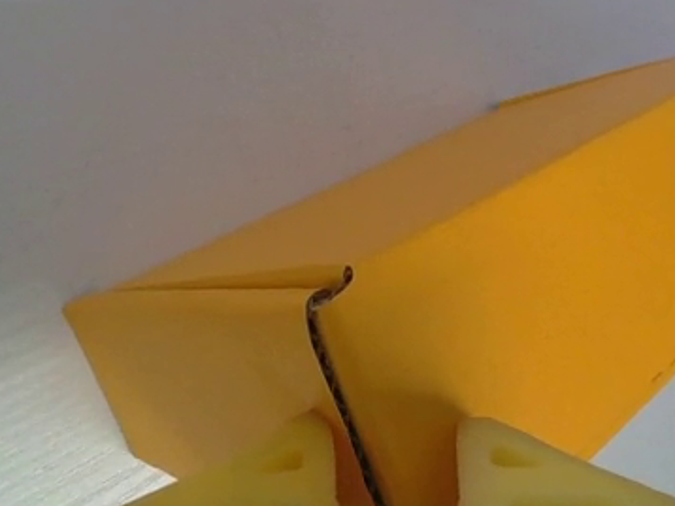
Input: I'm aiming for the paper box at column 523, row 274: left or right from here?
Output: right
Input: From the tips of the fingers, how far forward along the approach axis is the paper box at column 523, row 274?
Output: 22 millimeters
